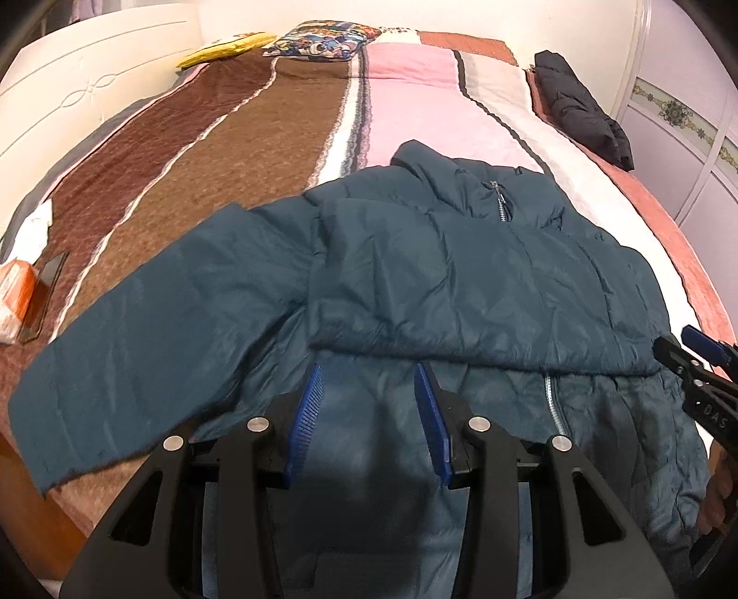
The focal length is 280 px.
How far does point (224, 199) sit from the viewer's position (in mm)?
306

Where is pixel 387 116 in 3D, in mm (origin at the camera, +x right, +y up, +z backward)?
(46, 385, -499)

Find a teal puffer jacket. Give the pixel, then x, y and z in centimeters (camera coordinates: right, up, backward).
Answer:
(461, 276), at (8.0, 2.4, -23.2)

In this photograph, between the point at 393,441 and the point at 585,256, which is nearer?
the point at 393,441

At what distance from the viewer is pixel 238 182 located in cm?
32.8

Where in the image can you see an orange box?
[16, 295]

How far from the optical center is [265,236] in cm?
22.6

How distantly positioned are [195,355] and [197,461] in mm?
113

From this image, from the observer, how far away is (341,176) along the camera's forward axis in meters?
0.342

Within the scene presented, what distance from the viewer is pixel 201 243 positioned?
0.212 metres

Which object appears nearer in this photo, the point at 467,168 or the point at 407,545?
the point at 407,545

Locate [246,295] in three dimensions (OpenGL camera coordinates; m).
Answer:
(-0.079, 0.006, -0.182)

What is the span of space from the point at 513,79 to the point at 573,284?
1.108m

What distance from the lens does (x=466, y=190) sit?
0.291 m

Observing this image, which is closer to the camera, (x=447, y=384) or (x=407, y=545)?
(x=407, y=545)

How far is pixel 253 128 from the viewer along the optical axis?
44.6 centimetres

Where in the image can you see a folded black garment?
(581, 106)

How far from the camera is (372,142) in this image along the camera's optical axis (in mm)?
410

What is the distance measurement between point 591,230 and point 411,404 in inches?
14.37

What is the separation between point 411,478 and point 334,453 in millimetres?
48

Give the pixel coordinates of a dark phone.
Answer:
[50, 272]
